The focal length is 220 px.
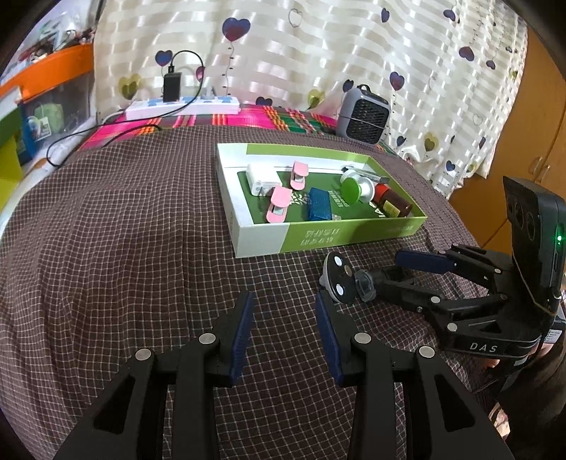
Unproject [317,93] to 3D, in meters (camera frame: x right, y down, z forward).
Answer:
(0.097, -0.402, 0.492)

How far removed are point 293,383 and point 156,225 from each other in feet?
0.567

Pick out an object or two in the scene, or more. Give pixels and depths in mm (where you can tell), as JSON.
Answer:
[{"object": "wooden cupboard", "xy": [531, 141]}, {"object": "mount", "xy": [337, 279], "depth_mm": 167}]

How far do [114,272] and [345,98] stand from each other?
0.490 m

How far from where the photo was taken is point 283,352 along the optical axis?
0.442ft

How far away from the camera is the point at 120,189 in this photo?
19.3 centimetres

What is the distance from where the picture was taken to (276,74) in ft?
1.412

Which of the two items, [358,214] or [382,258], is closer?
[382,258]

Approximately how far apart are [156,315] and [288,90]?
0.579m

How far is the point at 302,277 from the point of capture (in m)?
0.179

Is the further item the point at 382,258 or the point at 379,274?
the point at 382,258

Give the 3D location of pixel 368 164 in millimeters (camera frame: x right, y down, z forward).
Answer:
(142, -125, 323)

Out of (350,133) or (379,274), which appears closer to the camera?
(379,274)

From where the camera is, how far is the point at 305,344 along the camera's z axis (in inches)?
5.60

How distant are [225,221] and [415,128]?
0.770 metres

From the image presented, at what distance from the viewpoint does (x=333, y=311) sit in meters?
0.095

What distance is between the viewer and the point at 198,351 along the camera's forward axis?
6.8 centimetres

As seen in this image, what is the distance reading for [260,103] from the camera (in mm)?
495
